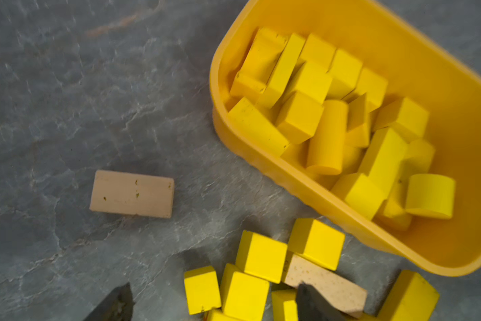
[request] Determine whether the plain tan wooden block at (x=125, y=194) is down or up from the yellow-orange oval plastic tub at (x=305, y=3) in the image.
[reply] Down
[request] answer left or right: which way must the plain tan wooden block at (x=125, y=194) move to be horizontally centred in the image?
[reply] Right
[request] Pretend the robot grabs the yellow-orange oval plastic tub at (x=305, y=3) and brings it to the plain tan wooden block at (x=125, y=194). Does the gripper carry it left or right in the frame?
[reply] Left
